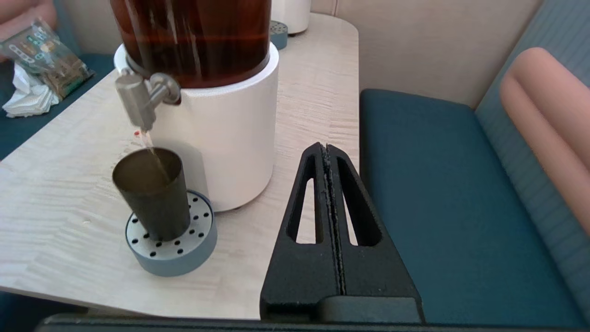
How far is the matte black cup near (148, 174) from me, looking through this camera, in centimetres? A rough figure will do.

Around 37 cm.

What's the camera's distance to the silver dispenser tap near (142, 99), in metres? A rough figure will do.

About 0.29 m from the camera.

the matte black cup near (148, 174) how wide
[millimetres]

Just about 69 mm.

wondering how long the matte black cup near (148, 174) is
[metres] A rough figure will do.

Somewhere around 0.13 m.

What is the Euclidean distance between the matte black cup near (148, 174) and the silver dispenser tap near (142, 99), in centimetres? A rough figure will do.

The distance is about 11 cm.

